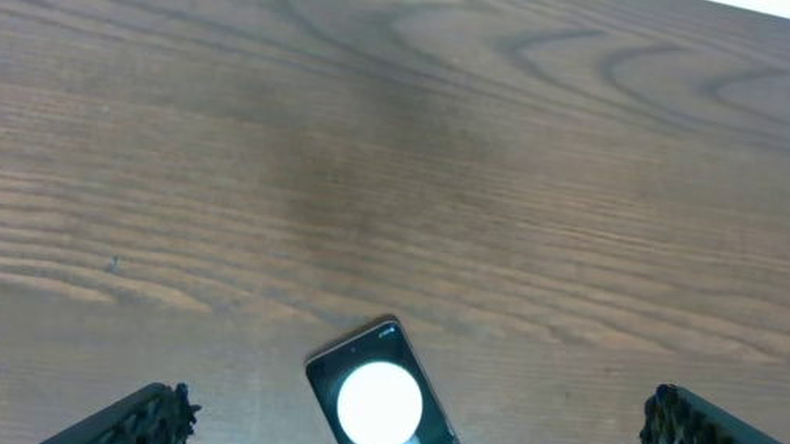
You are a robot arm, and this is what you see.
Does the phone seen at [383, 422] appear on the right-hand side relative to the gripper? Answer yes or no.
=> No.
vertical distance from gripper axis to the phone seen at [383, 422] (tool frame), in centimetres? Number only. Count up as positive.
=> -18.7
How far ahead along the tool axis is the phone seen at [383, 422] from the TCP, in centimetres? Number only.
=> 17.7
